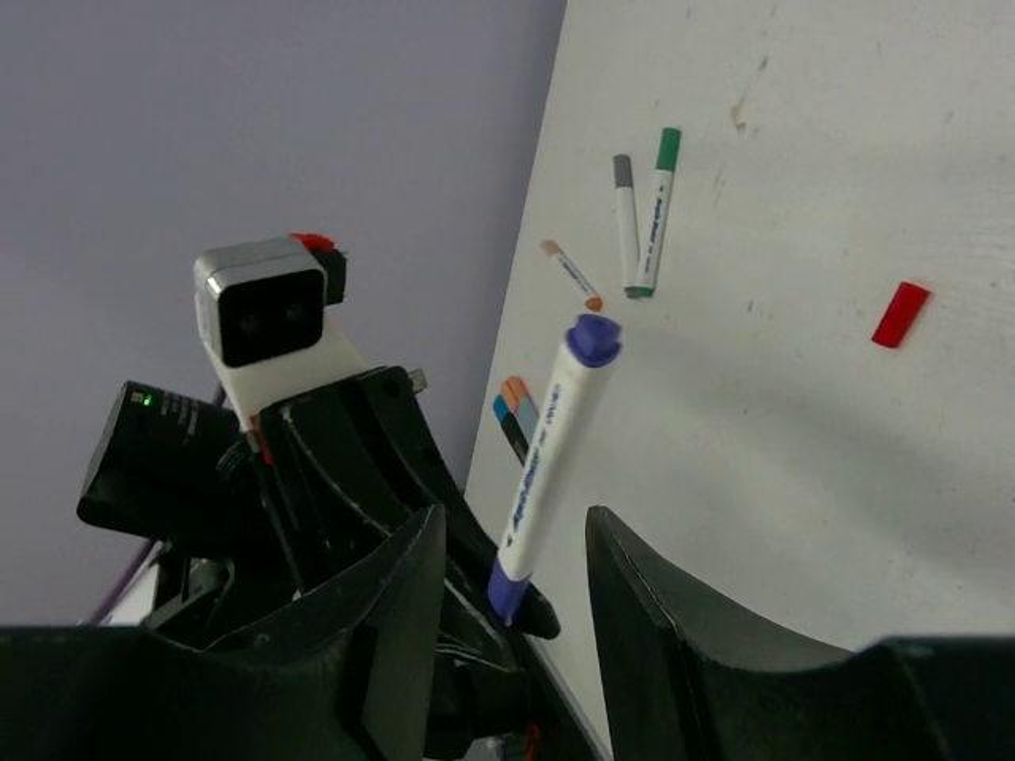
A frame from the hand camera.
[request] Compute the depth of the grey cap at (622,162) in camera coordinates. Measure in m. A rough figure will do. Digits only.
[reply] 0.50
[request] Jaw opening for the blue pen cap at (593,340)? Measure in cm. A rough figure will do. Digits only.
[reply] 1
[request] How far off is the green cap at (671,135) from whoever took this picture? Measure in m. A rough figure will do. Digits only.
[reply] 0.45
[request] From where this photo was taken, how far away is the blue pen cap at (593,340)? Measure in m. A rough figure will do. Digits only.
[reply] 0.13
